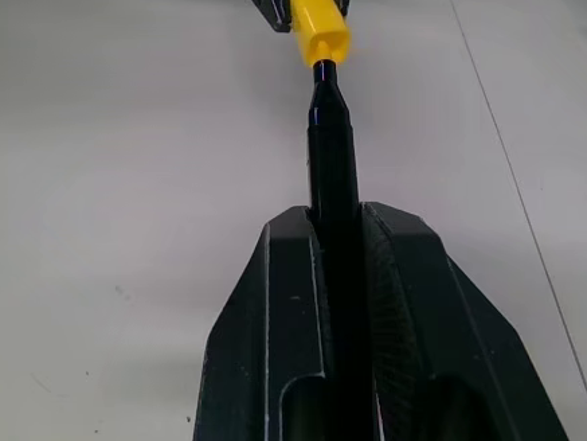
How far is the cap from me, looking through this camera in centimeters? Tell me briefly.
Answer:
Approximately 12.1 cm.
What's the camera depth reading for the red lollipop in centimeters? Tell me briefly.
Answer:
No red lollipop in view, so I can't say.
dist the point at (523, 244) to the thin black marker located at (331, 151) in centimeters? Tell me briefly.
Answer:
About 19.8 cm, straight-line.
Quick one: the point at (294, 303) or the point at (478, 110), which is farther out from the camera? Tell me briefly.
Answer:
The point at (478, 110) lies farther out.
